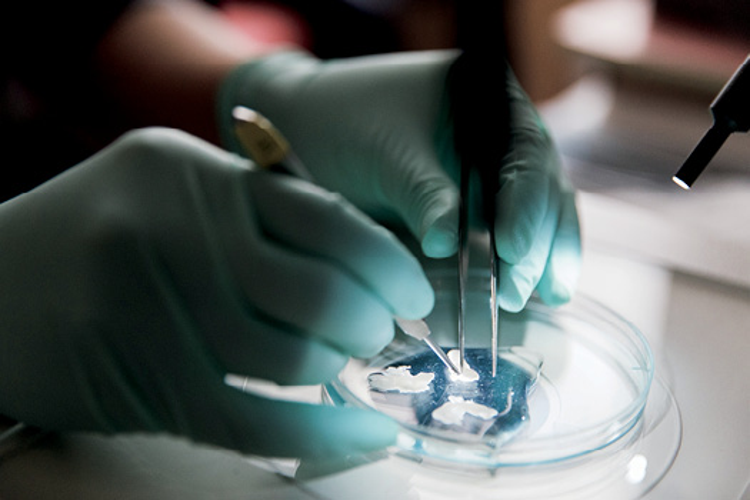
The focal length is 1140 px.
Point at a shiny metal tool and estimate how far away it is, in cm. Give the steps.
Location: (289, 163)
Edges: (237, 106), (457, 372)
Span in the image = √((457 − 237)² + (372 − 106)²) = 345 px
Real span ≈ 8.9 cm
Depth = focal length × real span ÷ span in the image = 1140 × 8.9 ÷ 345 = 29.4 cm
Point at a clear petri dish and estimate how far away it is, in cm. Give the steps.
Location: (553, 402)
Edges: (325, 390), (653, 376)
Span in the image = √((653 − 325)² + (390 − 376)²) = 328 px
Real span ≈ 9.4 cm
Depth = focal length × real span ÷ span in the image = 1140 × 9.4 ÷ 328 = 32.7 cm
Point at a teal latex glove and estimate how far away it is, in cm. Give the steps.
Location: (416, 157)
Edges: (247, 63), (579, 249)
Span in the image = √((579 − 247)² + (249 − 63)²) = 381 px
Real span ≈ 13.2 cm
Depth = focal length × real span ÷ span in the image = 1140 × 13.2 ÷ 381 = 39.5 cm
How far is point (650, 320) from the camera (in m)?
0.369
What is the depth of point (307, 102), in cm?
41.9
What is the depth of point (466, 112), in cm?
38.2
